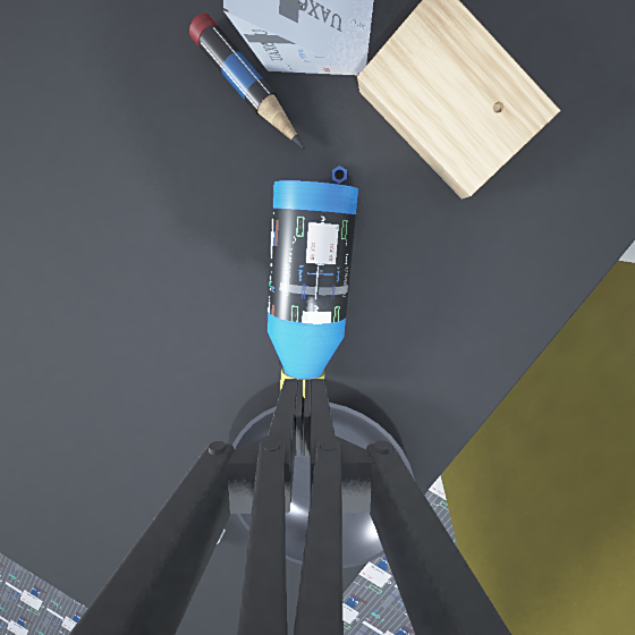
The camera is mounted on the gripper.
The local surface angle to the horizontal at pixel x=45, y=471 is 0°.
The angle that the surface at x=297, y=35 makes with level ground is 49°.
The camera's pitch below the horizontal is 74°.
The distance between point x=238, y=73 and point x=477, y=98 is 141 millimetres.
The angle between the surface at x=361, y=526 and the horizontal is 37°.
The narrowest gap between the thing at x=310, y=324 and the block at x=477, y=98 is 42 millimetres.
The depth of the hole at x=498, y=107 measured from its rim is 4 millimetres.
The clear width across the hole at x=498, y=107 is 6 millimetres.
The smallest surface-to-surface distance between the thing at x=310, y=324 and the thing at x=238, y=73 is 24 millimetres.
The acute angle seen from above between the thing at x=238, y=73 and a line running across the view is 48°.
